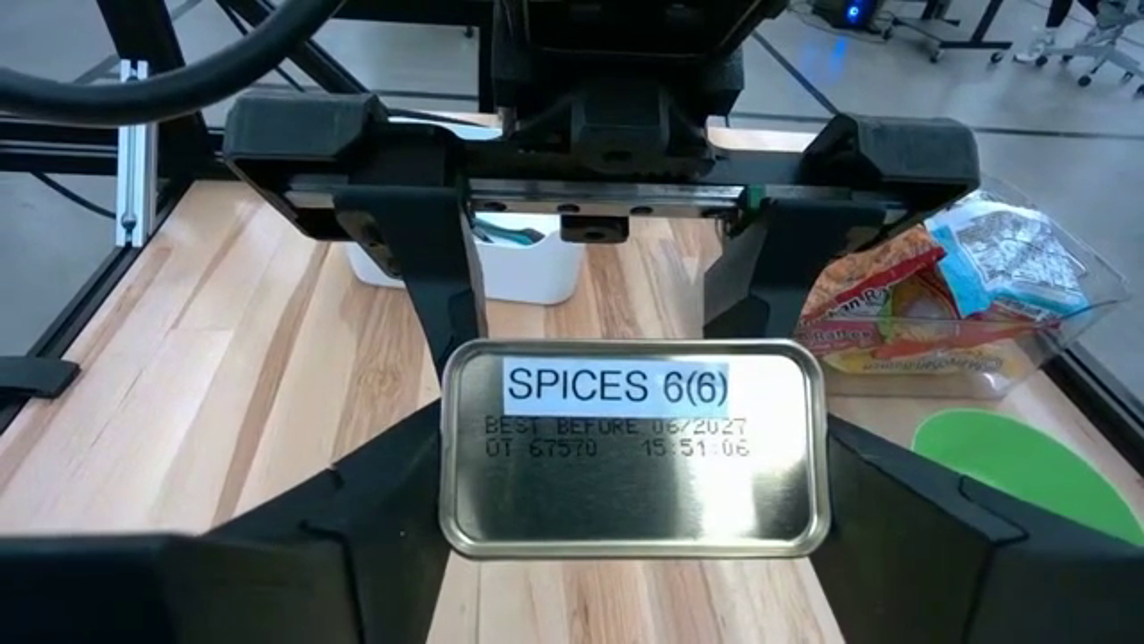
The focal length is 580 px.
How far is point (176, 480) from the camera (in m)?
0.323
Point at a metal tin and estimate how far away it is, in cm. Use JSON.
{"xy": [633, 448], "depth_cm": 8.8}
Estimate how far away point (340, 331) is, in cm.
41.9
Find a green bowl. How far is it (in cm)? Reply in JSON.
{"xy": [987, 446], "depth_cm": 36.1}
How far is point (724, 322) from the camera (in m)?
0.155
